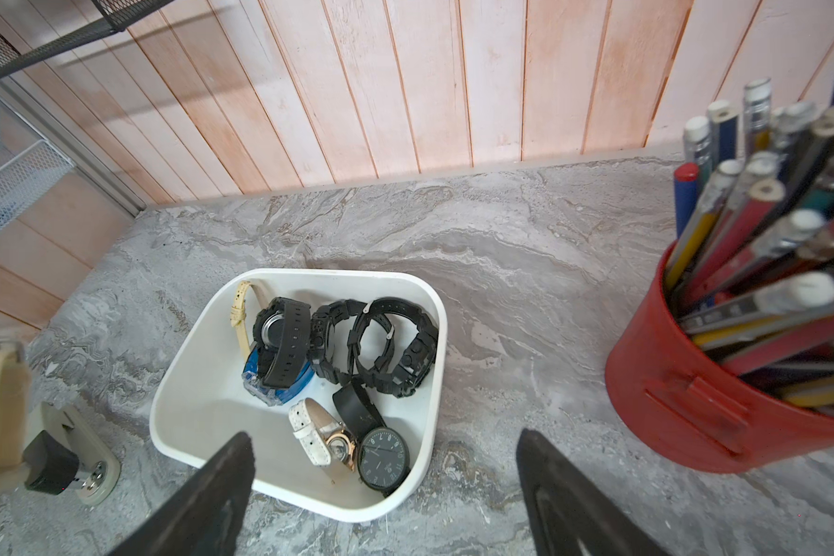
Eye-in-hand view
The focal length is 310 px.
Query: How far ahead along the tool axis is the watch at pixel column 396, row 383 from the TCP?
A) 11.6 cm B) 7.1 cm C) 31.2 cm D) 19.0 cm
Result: A) 11.6 cm
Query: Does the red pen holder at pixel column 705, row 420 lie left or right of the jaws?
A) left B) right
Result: B) right
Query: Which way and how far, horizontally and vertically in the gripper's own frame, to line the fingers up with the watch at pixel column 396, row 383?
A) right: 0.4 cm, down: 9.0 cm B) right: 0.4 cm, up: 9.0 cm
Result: A) right: 0.4 cm, down: 9.0 cm
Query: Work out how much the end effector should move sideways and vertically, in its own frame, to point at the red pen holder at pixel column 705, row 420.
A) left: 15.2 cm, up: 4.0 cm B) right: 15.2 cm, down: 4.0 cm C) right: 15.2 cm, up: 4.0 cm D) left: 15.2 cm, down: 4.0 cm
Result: B) right: 15.2 cm, down: 4.0 cm
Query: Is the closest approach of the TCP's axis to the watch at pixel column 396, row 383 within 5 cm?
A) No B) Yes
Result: A) No
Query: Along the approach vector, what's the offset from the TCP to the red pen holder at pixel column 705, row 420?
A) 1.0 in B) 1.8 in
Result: B) 1.8 in
